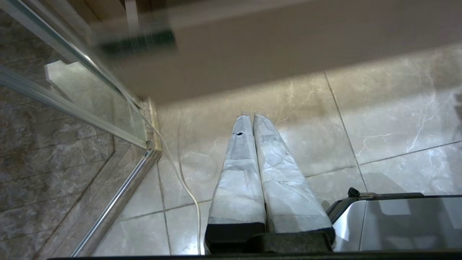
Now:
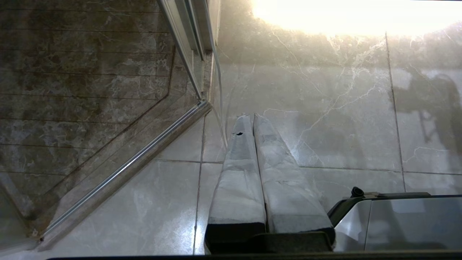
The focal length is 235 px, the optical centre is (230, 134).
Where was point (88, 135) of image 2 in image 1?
[40, 216]
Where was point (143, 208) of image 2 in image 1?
out of view
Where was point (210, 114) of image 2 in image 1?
[162, 159]
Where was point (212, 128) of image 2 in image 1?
[167, 173]
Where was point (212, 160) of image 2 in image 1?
[175, 205]
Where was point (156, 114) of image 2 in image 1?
[106, 175]
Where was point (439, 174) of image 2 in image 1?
[390, 159]
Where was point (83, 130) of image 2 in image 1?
[33, 212]
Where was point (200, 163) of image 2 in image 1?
[163, 212]
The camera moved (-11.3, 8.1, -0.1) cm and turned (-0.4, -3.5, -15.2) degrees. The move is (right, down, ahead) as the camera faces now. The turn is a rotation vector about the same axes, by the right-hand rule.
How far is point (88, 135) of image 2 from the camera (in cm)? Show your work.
Match in image 1: (40, 216)
Lens distortion: small
Corrected for the turn = (40, 216) rotated by (0.4, 3.5, 15.2) degrees = (49, 162)
Parallax in x = 49 - 88 = -39 px
Pixels from centre = 49 - 230 = -181 px
Depth = (focal length · move right - pixels from centre · move ahead) / parallax = (235 · (-11.3) - (-181) · (-0.1)) / (-39) = (-2655.5 - 18.1) / (-39) = -2673.6 / (-39) = 68.6 cm
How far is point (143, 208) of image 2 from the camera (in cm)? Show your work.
Match in image 1: out of view, so can't triangulate
Estimated depth ≈ 65.1 cm
